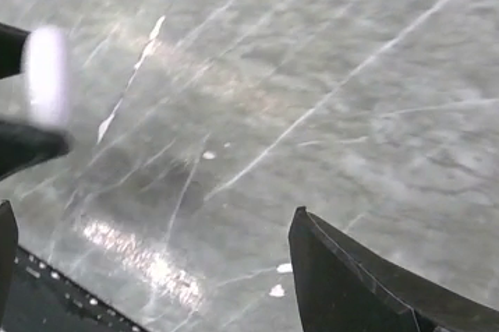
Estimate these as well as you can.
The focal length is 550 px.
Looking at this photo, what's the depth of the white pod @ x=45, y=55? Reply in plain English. The range from the camera to the white pod @ x=45, y=55 is 25.1 cm.
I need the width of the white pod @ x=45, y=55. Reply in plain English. For the white pod @ x=45, y=55, the width is 1.9 cm.
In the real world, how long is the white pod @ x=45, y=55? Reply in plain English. Based on the photo, the length of the white pod @ x=45, y=55 is estimated at 4.9 cm.
